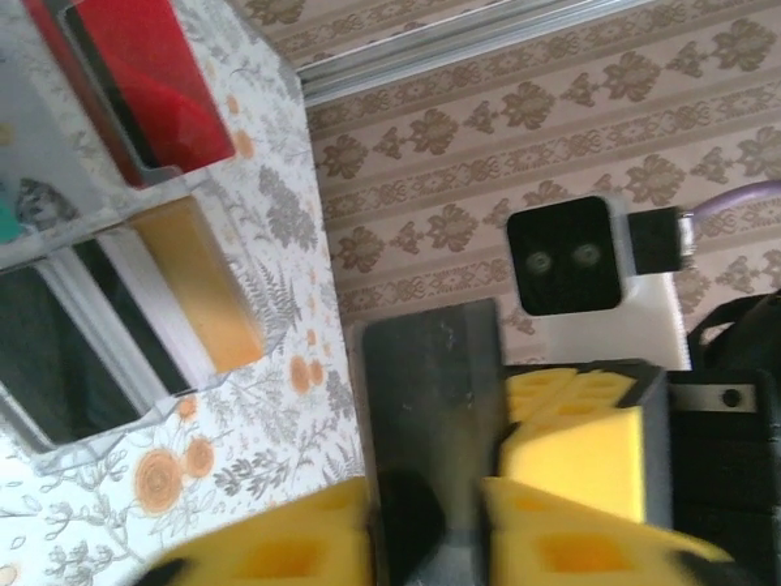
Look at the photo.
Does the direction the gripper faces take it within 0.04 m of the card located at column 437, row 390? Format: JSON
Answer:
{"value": true}
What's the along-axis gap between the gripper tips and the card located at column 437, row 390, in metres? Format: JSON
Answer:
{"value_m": 0.007}
